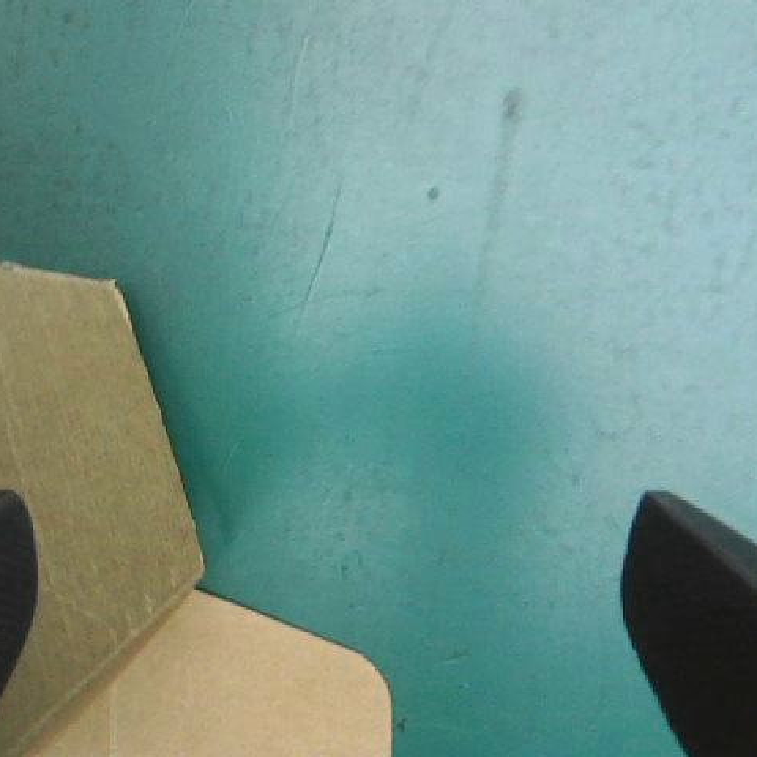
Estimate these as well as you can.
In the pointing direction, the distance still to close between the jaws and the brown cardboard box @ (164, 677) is 11.5 centimetres.
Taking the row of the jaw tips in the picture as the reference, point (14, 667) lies below it.
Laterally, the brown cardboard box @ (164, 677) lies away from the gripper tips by 5.6 centimetres left.
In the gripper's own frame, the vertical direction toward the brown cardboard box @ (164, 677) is down.
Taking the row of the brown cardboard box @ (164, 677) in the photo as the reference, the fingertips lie above it.
